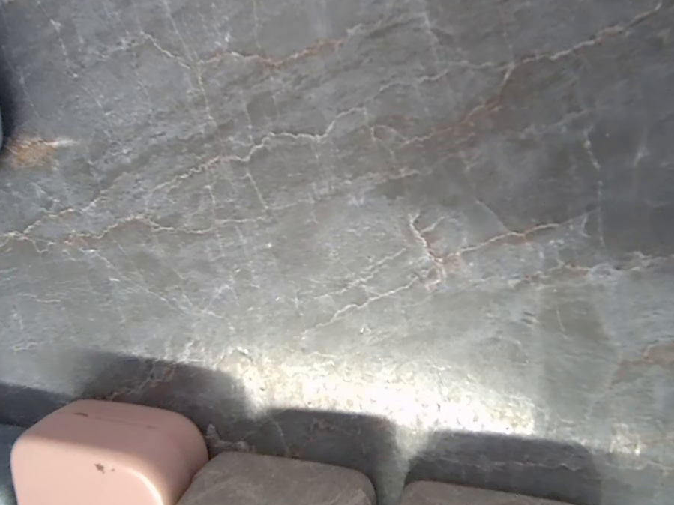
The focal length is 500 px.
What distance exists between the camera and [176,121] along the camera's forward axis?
17.2 centimetres

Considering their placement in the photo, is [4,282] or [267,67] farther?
[4,282]

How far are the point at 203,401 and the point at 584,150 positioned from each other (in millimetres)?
154

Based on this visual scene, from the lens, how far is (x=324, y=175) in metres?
0.159

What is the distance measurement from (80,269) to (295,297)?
0.089 meters

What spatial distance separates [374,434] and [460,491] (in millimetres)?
33

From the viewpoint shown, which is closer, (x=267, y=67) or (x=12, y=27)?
(x=267, y=67)

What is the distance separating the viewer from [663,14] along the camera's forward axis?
122 millimetres

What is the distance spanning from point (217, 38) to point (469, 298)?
10.9 cm

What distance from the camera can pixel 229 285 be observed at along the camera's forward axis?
0.588ft

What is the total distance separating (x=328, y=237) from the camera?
0.163m

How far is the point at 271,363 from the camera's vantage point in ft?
0.592

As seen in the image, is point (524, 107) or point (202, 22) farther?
point (202, 22)

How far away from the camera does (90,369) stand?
0.686 ft

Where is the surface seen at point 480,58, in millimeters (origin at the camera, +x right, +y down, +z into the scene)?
(40, -50, 138)

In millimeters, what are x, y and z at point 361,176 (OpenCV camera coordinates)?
(8, -22, 155)

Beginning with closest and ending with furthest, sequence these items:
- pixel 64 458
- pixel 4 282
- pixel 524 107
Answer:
pixel 524 107, pixel 64 458, pixel 4 282

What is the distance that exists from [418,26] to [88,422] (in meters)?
0.169

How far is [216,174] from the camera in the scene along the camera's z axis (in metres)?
0.172

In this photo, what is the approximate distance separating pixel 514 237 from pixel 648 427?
6.6cm

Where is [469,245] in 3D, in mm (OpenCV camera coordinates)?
(40, -2, 149)

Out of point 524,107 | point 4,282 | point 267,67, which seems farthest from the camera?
point 4,282

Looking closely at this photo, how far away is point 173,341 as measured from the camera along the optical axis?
193 millimetres
